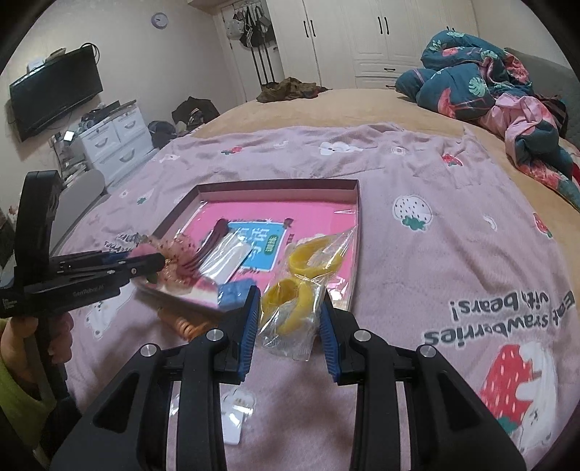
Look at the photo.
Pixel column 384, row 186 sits 33.0 centimeters from the camera.
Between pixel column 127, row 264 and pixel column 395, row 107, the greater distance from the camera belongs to pixel column 395, row 107.
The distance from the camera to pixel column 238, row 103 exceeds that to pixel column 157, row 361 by 290.1 centimeters.
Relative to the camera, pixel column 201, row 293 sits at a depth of 26.2 centimeters.
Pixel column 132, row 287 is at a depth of 28.7 centimeters.
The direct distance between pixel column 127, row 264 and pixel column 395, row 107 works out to 109.5 centimeters.
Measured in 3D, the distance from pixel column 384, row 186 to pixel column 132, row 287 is 44.0 centimeters.
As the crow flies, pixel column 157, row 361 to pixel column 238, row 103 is 367.9 centimeters.
